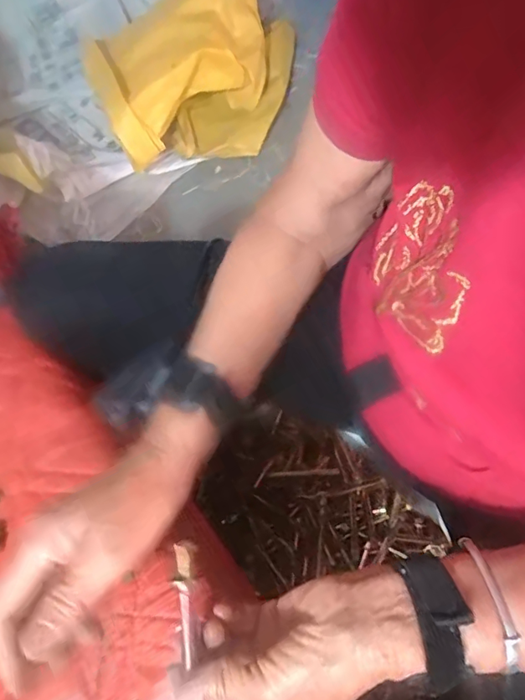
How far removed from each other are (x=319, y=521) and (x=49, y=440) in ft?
1.226

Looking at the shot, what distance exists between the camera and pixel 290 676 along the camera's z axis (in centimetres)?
26.8

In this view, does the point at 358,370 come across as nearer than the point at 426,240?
No

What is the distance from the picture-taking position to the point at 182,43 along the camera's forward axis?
3.291 feet

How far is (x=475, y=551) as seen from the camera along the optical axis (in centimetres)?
29.9

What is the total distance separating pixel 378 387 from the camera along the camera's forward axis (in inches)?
14.84

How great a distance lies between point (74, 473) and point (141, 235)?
74.3cm

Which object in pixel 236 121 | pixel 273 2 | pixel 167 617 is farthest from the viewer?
pixel 273 2

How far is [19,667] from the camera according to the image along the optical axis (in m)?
0.247

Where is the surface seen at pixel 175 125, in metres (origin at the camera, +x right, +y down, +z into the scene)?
(-0.196, -0.508, 1.089)

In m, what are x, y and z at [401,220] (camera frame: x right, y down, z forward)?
(0.085, -0.079, 0.294)

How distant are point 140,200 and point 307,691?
40.14 inches

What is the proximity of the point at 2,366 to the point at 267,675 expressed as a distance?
337 mm

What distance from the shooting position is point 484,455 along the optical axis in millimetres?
322

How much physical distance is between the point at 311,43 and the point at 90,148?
2.226 ft

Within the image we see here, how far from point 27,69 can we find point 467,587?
4.812 ft

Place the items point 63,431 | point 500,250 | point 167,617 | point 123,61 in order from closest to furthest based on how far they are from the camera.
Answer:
point 500,250
point 167,617
point 63,431
point 123,61

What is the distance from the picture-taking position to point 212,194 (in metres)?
1.088

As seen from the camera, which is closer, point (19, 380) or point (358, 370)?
point (358, 370)

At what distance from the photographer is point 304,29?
1.286 metres

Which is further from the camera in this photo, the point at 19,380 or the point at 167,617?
the point at 19,380

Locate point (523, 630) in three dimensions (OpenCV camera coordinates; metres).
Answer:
(0.140, 0.149, 0.264)

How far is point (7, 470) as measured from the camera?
41.5cm
